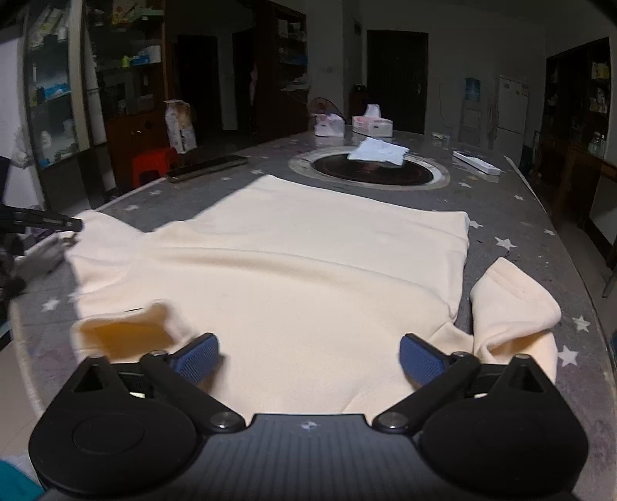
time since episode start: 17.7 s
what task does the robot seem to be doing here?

It looks like it's spreading out or folding a cream-coloured cloth item on a table.

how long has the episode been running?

It has been running for 17.7 s.

The spot at pixel [198, 273] or the spot at pixel [450, 94]: which one is nearer the camera?

The spot at pixel [198, 273]

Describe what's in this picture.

A pale garment or cloth lies on a dark grey table with white star patterns, with black gripper parts with blue pads in front, and shelves, a dark door and a fridge in the room behind.

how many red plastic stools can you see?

Just one

Given 8000 millimetres, is the spot at pixel [365, 90] nearer the camera than that? Write 1 for yes and 0 for no.

1

How far would I have to move to get from the spot at pixel [289, 254] to the spot at pixel [297, 272] in a straight line in millimetres? A rough figure will do.

32 millimetres

Give me the range from the camera to the spot at pixel [289, 254]. Measure in millimetres. A rough figure will do.

242 millimetres

